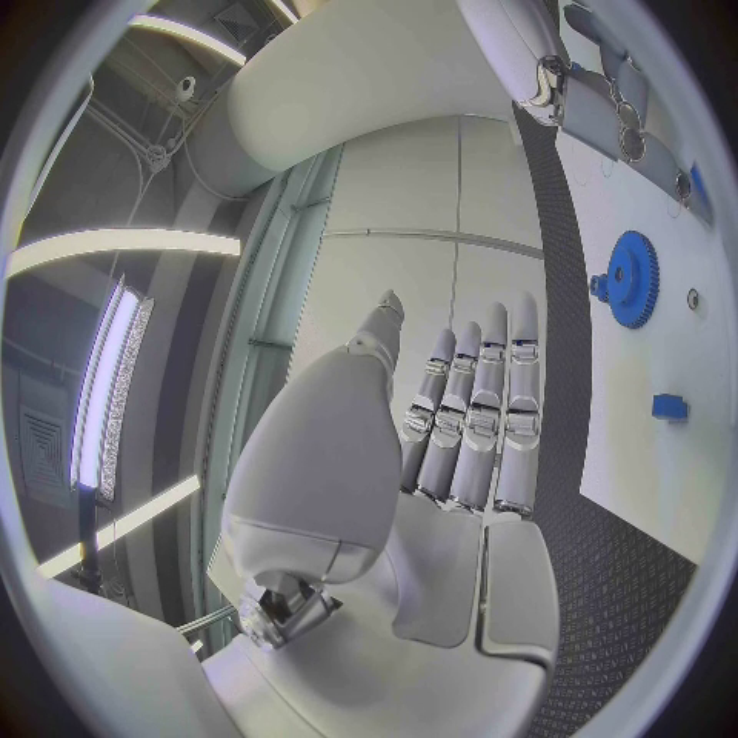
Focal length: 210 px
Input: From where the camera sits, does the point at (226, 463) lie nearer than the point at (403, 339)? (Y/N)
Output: N
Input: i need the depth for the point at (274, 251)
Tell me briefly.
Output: 1.741 m, roughly.
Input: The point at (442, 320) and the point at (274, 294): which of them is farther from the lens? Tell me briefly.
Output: The farther one is the point at (274, 294).
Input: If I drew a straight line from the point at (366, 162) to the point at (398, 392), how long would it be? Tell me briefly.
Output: 1.163 m
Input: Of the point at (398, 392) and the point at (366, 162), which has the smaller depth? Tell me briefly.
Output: Should be the point at (398, 392).
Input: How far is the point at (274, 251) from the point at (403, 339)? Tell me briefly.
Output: Close to 1.581 m.
